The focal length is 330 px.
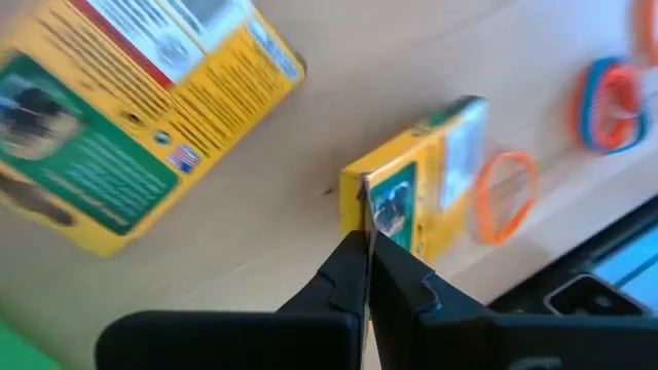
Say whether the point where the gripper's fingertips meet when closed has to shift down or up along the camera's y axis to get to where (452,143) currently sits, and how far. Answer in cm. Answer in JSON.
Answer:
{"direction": "up", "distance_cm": 3.8}

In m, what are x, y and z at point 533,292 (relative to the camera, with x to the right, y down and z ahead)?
(0.147, 0.076, 0.241)

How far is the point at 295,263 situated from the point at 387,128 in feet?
0.27

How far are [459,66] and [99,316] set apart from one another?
20.7 centimetres

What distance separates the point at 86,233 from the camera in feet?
0.42

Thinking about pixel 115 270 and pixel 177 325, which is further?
pixel 115 270

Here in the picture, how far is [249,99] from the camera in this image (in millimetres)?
130

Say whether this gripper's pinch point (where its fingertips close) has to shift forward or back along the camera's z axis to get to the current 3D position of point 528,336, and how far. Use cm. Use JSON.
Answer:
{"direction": "back", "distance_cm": 7.5}

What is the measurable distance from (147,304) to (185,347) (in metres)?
0.14

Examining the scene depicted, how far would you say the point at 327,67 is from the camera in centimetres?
14.5

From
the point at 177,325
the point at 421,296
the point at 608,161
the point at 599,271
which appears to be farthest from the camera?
the point at 599,271

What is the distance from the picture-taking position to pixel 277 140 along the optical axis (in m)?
0.15

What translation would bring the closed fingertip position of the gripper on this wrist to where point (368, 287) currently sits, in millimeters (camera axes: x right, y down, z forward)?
(-1, 7, -23)

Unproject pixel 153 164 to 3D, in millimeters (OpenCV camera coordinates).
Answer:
(-68, -9, 126)

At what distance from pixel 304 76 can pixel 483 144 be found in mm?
111

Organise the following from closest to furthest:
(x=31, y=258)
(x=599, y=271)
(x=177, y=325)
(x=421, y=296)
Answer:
(x=177, y=325), (x=421, y=296), (x=31, y=258), (x=599, y=271)

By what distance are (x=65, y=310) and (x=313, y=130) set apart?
0.437ft

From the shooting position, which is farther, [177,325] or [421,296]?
[421,296]

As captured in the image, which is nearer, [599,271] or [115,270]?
[115,270]

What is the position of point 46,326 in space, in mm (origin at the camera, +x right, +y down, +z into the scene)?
(-122, 59, 141)

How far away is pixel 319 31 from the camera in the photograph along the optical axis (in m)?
0.14

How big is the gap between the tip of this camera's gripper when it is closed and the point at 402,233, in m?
0.03

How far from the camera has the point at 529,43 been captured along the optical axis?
0.580ft

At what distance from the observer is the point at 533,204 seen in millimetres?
220

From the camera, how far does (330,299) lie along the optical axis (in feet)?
0.20

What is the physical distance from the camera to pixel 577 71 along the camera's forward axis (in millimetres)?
194
